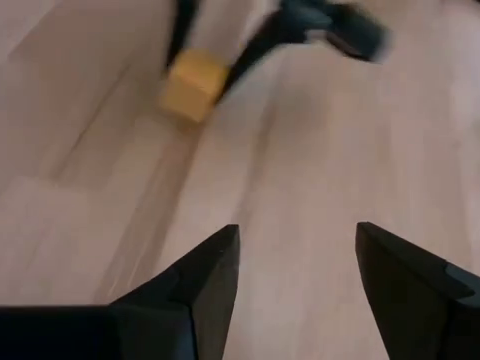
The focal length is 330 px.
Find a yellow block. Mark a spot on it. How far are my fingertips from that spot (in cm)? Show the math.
Where the fingertips would meet: at (296, 237), depth ≈ 10.9 cm
Yellow block: at (197, 76), depth ≈ 19.8 cm
Forward = object depth - fingertip depth = 19.8 - 10.9 = 8.9 cm
Right of the fingertips ≈ -5.2 cm
Down from the fingertips ≈ -8.3 cm
Total distance = sqrt(forward^2 + right^2 + down^2) = sqrt(8.9^2 + (-5.2)^2 + (-8.3)^2) = 13.2 cm
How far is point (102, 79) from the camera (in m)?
0.23
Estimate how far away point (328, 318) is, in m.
0.20
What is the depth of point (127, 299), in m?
0.06
